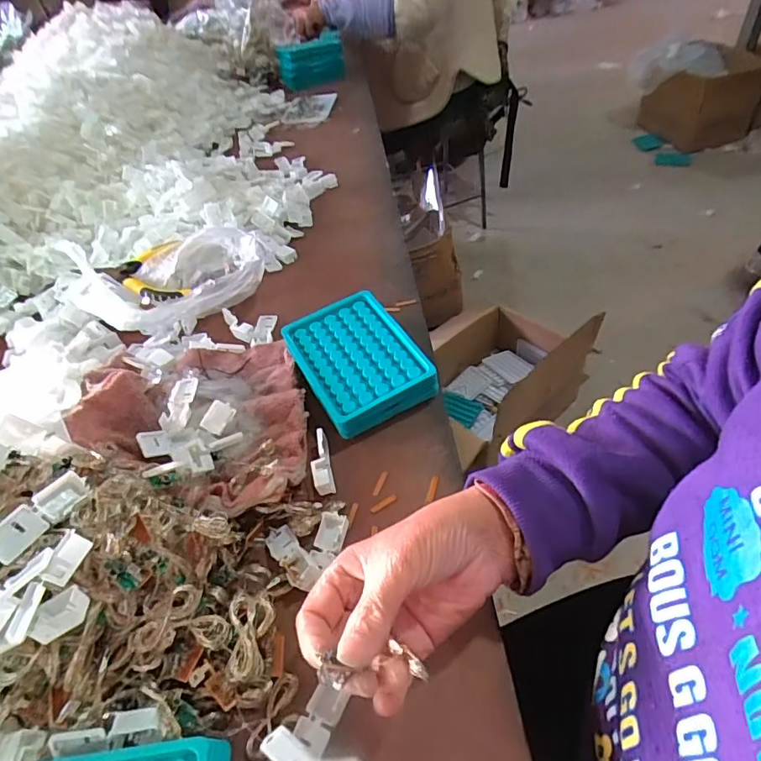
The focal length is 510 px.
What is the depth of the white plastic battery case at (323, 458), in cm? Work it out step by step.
Edge pixels: (317, 428), (328, 495)
True span ≈ 5.5 cm
Span in pixels = √((328 - 317)² + (495 - 428)²) = 68 px
Depth = focal length × true span / span in pixels = 510 × 5.5 / 68 = 41.2 cm
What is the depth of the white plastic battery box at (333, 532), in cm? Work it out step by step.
Edge pixels: (337, 512), (325, 552)
True span ≈ 3.1 cm
Span in pixels = √((337 - 325)² + (552 - 512)²) = 42 px
Depth = focal length × true span / span in pixels = 510 × 3.1 / 42 = 37.6 cm
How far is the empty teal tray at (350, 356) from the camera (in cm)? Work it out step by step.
Edge pixels: (333, 302), (392, 418)
True span ≈ 11.9 cm
Span in pixels = √((392 - 333)² + (418 - 302)²) = 130 px
Depth = focal length × true span / span in pixels = 510 × 11.9 / 130 = 46.7 cm
